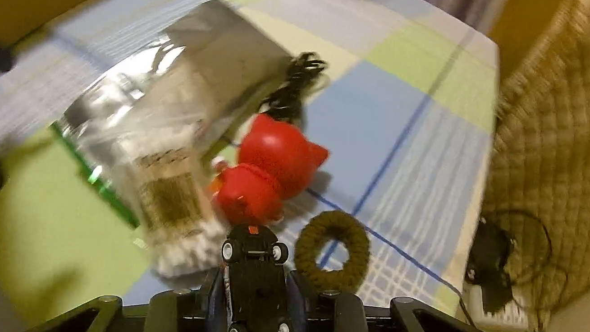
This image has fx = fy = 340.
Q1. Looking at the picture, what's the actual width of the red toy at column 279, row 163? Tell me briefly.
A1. About 0.038 meters, judging by the image.

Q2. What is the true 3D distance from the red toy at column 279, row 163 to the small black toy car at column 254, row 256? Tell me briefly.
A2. Close to 0.059 meters.

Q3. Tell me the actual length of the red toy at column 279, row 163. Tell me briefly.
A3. Best guess, 0.062 meters.

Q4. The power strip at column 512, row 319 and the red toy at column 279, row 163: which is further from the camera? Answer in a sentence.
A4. That's the power strip.

